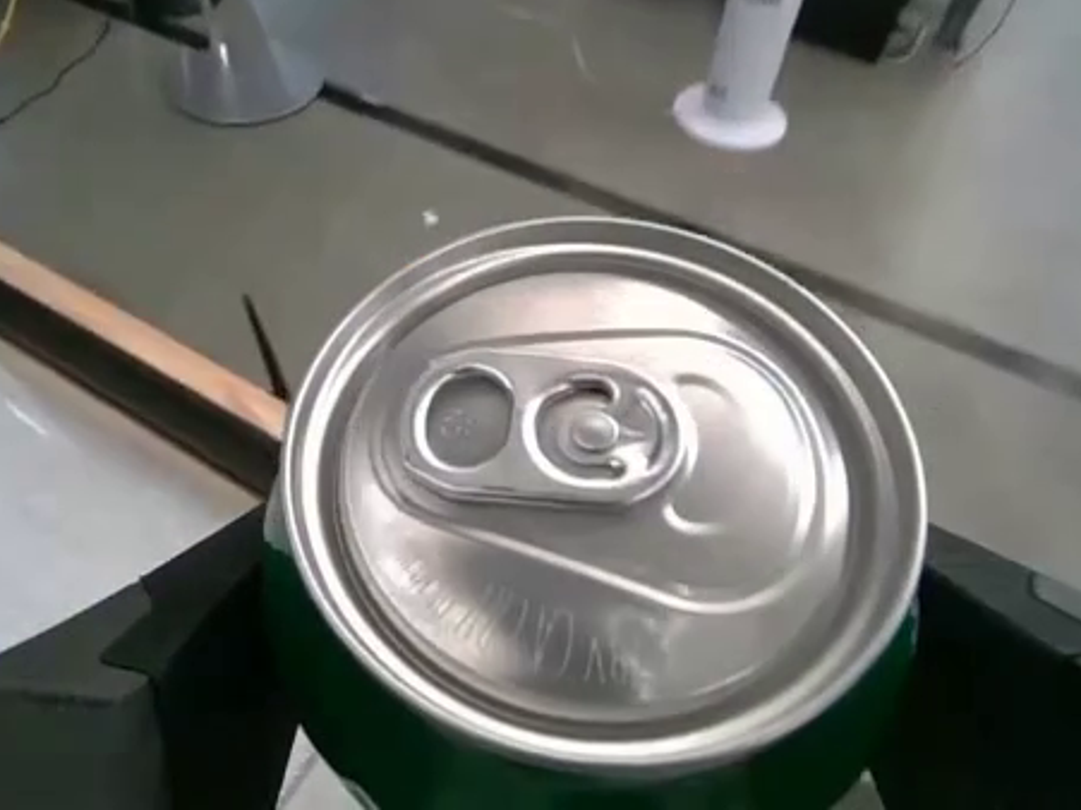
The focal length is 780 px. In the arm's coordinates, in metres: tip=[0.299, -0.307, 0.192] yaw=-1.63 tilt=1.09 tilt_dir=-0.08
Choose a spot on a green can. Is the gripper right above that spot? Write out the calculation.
Green can: at (598, 549)
Where the gripper would land: (566, 511)
Gap right in the image ≈ -0.002 m
Gap up in the image ≈ -0.023 m
Image right, in the arm's axes = (cos(yaw), sin(yaw)) = (cos(-1.63), sin(-1.63)) = (-0.059, -0.998)
Image up, in the arm's axes = (-sin(yaw), cos(yaw)) = (0.998, -0.059)
Move = gap right · image right + gap up · image up = -0.002 · (-0.059, -0.998) + (-0.023) · (0.998, -0.059) = (-0.023, 0.003) m
New position = tip + move = (0.299, -0.307) + (-0.023, 0.003) = (0.276, -0.304) m
Distance to move = √((-0.023)² + 0.003²) = 0.023 m
Lined up (within 0.02 m)? 0.023 ≥ 0.02, so no
